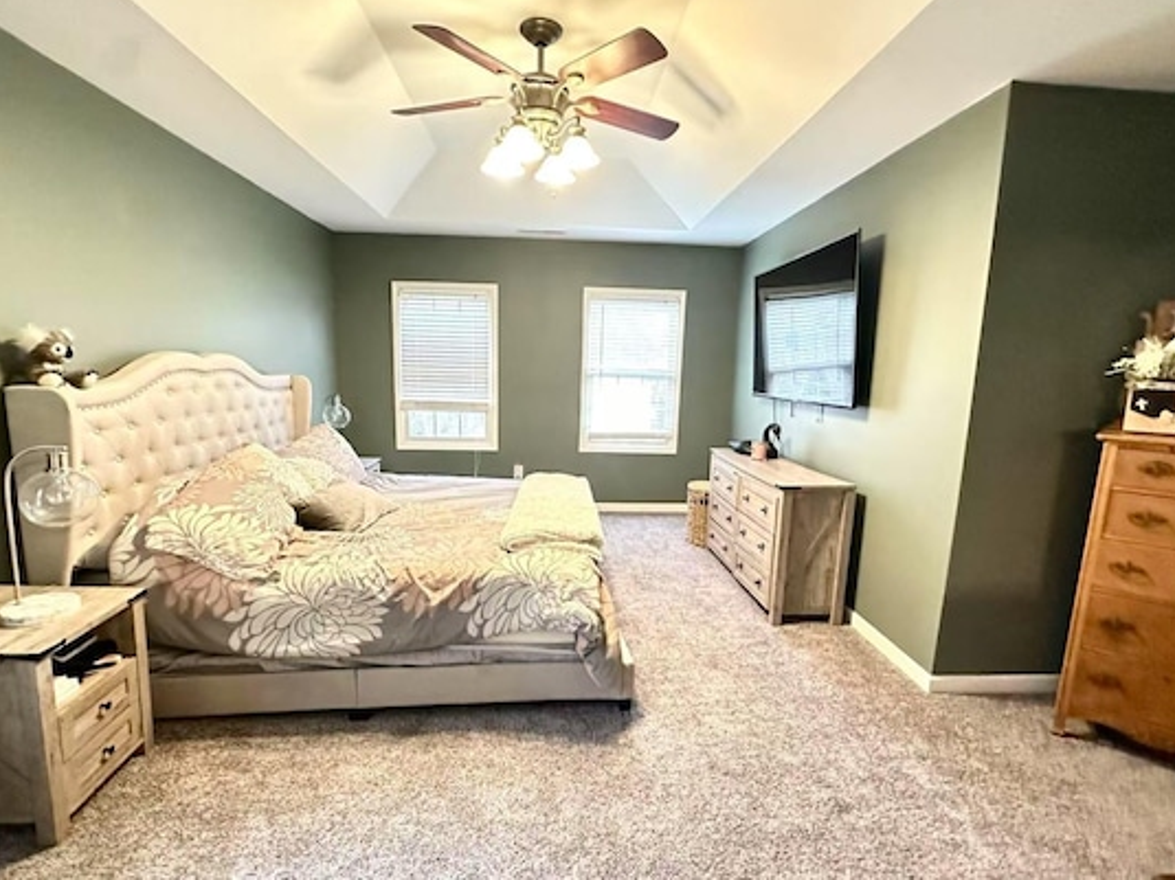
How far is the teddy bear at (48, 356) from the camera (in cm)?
189.8
